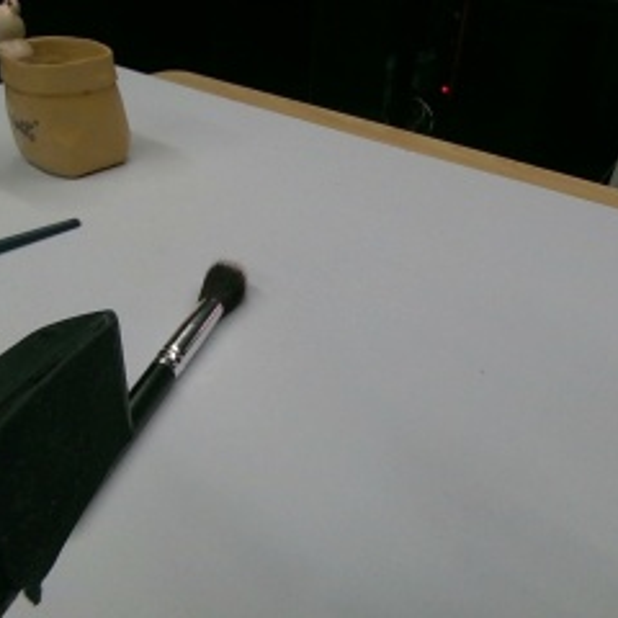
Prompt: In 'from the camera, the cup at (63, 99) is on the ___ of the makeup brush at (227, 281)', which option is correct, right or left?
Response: left

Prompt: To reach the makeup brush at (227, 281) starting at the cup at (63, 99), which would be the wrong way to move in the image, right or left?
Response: left

